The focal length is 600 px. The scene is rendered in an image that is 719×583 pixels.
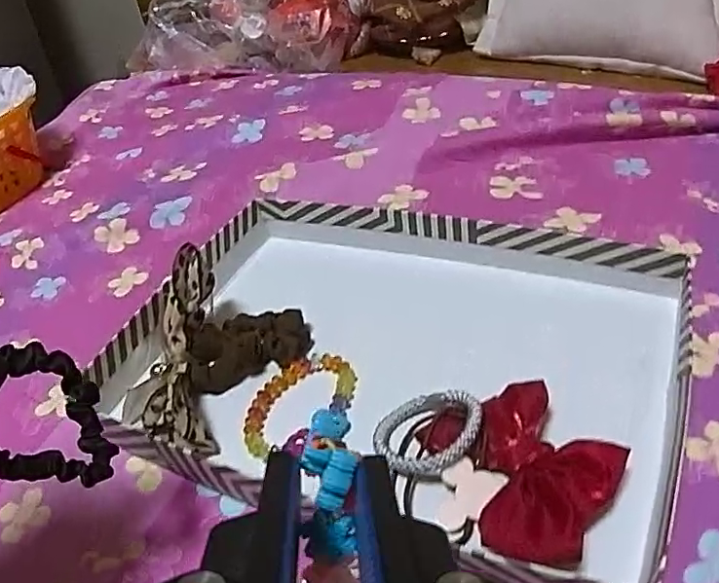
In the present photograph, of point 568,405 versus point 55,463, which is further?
point 568,405

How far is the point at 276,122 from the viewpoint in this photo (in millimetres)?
694

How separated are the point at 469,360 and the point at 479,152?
10.15 inches

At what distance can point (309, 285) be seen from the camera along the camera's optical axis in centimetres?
42.5

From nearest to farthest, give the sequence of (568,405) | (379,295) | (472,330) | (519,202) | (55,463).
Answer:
(55,463)
(568,405)
(472,330)
(379,295)
(519,202)

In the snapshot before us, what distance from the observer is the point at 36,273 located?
1.713 ft

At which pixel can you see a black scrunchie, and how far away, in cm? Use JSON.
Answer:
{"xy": [33, 431], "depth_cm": 35.3}

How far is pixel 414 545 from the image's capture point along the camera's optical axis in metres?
0.088

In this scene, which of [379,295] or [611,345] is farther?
[379,295]

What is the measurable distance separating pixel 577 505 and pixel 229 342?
0.226 m

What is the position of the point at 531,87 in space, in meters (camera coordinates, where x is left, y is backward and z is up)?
(-0.204, -0.653, 0.240)

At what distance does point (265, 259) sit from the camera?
1.519 feet

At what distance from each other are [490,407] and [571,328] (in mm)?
91

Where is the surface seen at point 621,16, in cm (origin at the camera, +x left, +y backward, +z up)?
(-39.5, -76.3, 41.2)

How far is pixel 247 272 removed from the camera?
1.489 ft

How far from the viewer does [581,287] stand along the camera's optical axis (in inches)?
14.78

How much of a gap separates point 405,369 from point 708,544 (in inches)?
7.75

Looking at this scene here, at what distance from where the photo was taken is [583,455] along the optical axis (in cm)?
25.1
